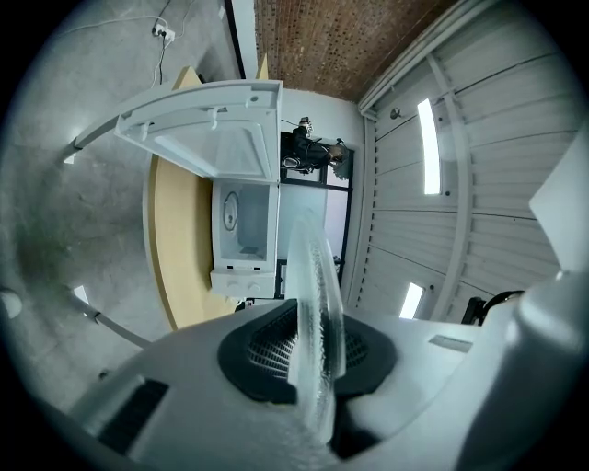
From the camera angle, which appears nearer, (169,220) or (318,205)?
(169,220)

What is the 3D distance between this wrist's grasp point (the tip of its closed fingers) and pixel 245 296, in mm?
465

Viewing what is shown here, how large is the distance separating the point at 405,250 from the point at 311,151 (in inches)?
80.52

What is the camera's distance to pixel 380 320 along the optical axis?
0.067m

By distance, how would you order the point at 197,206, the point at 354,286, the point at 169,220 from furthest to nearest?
the point at 354,286
the point at 197,206
the point at 169,220

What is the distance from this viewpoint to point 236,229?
684mm

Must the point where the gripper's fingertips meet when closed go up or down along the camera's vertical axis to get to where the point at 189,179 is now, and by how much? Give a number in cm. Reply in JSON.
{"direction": "up", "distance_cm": 20.4}

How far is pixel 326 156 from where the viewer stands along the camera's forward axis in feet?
4.683

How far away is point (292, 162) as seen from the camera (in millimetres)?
1480

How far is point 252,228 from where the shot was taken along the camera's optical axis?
0.736 metres

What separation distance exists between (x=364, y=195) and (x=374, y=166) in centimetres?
70.7

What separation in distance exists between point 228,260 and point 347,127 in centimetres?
340.0

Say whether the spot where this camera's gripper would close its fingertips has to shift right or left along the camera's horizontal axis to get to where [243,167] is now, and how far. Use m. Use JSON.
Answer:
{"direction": "left", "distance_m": 0.149}

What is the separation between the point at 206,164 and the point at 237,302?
0.851 meters

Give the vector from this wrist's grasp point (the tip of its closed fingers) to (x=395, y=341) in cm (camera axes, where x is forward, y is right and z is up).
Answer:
(-6.1, 4.1, 0.0)

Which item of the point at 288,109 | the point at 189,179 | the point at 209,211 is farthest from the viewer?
the point at 288,109

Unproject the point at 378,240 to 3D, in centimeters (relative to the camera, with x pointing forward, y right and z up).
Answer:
(255.6, 165.8, -13.9)

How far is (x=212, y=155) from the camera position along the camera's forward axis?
0.817 ft

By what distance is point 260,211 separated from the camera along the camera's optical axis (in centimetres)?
71.9

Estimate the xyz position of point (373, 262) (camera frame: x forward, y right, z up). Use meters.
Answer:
(2.672, 1.617, -0.610)

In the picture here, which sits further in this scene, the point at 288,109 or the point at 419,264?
the point at 288,109

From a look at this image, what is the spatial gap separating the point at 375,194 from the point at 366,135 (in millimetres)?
1323

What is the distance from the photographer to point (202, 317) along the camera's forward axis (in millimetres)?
412

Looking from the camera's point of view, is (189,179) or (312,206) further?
(312,206)

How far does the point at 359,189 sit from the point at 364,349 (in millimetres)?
3206

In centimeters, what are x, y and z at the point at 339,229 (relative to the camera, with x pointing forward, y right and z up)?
(314.6, 99.8, 9.7)

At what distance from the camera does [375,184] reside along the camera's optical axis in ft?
8.602
